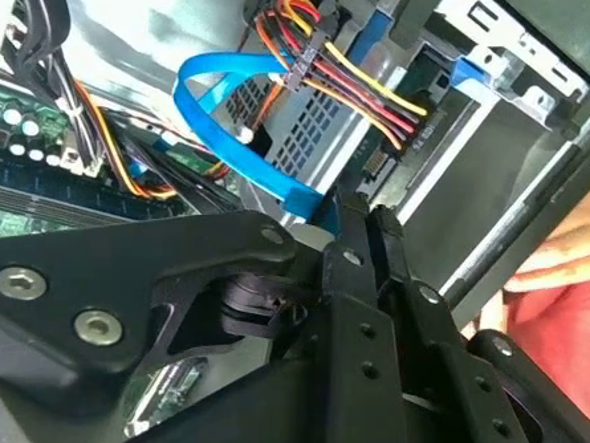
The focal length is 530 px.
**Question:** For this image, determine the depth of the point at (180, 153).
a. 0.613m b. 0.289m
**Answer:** b

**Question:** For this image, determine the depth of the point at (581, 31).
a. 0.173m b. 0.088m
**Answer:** a

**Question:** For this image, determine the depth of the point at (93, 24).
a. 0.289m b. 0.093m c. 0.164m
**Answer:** a

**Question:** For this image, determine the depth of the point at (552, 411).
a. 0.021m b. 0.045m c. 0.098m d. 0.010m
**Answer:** c

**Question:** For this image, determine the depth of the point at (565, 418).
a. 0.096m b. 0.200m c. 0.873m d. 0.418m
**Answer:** a

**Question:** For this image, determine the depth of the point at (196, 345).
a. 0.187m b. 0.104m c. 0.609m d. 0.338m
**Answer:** b

